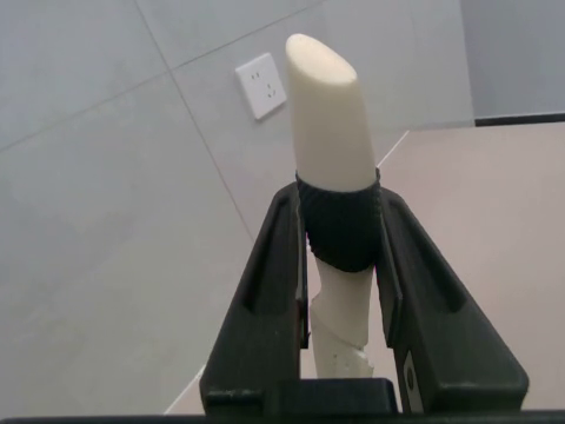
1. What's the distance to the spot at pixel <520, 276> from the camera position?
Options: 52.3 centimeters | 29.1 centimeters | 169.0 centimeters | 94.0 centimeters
52.3 centimeters
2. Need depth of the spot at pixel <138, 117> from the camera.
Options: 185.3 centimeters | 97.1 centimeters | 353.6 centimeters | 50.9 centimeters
50.9 centimeters
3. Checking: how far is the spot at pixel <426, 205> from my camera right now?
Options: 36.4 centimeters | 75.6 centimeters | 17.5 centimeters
75.6 centimeters
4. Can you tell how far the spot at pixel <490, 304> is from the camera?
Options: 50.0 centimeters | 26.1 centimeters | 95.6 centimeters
50.0 centimeters
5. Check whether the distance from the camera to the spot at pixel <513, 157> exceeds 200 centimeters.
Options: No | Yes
No
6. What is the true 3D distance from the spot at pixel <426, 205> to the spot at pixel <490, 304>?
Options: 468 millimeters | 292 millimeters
292 millimeters
